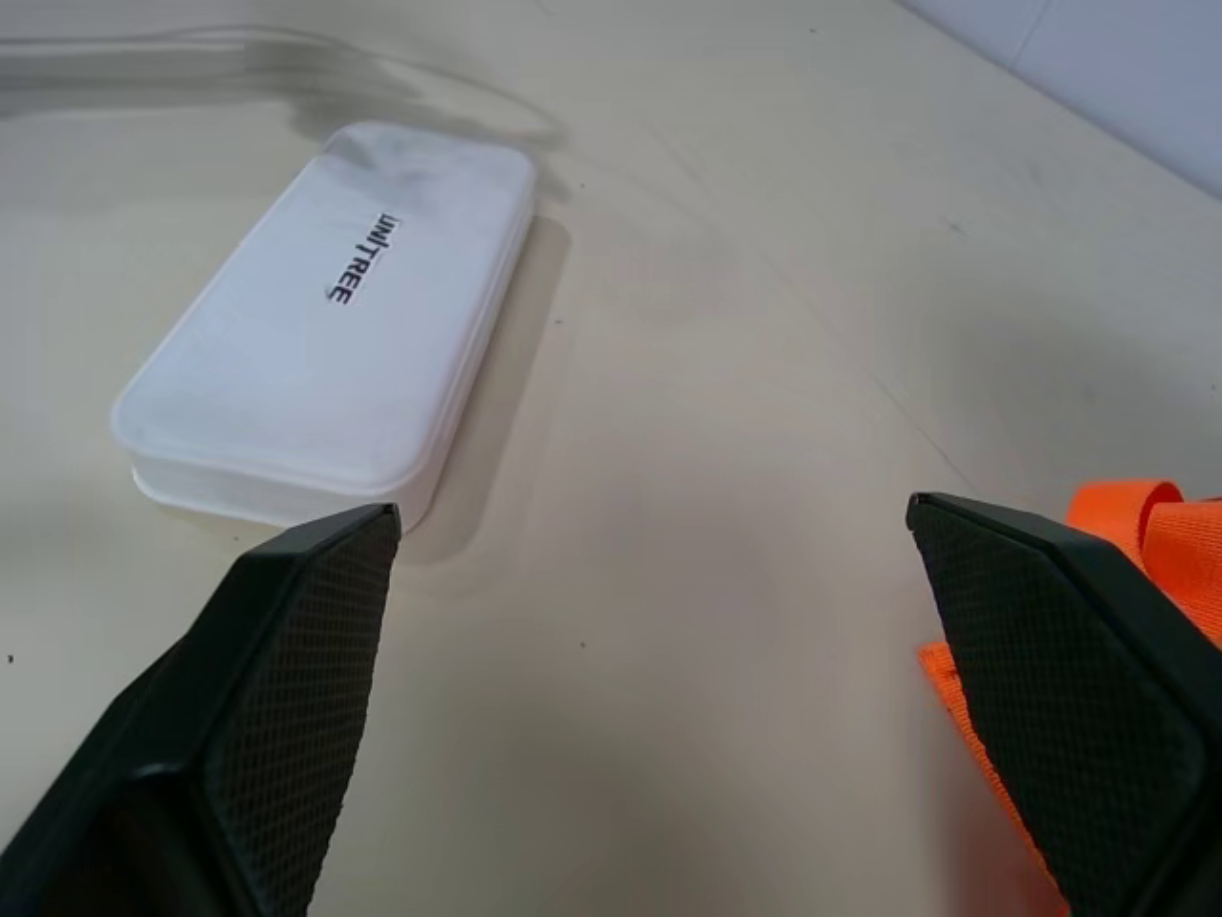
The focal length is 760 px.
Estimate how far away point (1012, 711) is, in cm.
7.8
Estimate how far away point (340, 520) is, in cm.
9.0
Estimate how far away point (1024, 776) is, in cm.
7.6
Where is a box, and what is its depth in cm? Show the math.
Position in the image: (346, 316)
Edge pixels: (211, 280), (475, 375)
Size in the image = sqrt((475 - 211)^2 + (375 - 280)^2) = 281 px
Physical size: about 8.0 cm
Depth = focal length * physical size / size in the image = 760 * 8.0 / 281 = 21.6 cm
